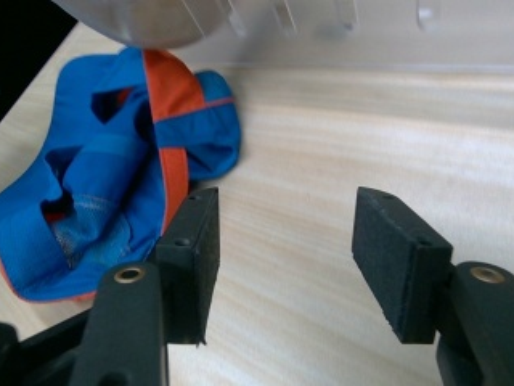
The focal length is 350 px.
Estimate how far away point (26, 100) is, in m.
0.445
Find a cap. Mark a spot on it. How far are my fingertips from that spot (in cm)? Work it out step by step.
Where the fingertips would meet: at (285, 213), depth ≈ 11.2 cm
Cap: at (111, 184), depth ≈ 22.2 cm
Forward = object depth − fingertip depth = 22.2 − 11.2 = 11.0 cm
Right of the fingertips ≈ -10.2 cm
Down from the fingertips ≈ -1.2 cm
Distance = √(forward² + right² + down²) = √(11.0² + (-10.2)² + (-1.2)²) = 15.0 cm
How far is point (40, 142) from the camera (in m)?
0.366
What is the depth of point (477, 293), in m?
0.062
